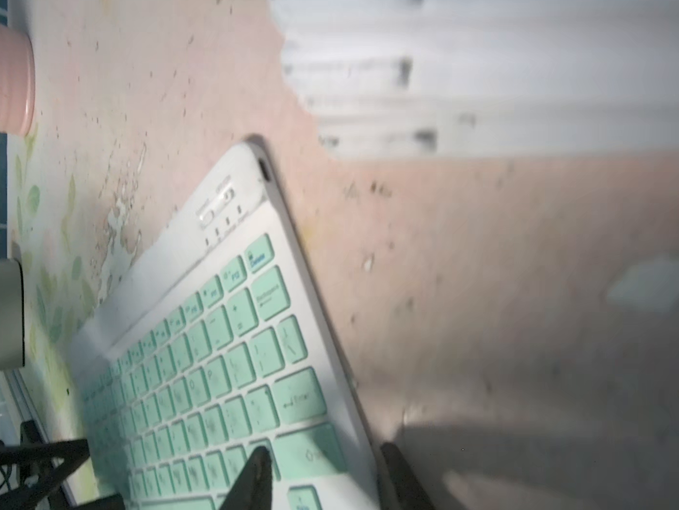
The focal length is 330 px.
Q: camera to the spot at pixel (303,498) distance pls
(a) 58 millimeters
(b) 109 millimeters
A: (b) 109 millimeters
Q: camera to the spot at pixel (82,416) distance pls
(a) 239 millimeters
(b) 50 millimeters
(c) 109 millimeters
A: (a) 239 millimeters
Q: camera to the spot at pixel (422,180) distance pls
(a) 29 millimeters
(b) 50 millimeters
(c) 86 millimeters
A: (c) 86 millimeters
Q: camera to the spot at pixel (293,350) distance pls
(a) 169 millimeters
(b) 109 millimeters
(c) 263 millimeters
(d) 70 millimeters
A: (b) 109 millimeters
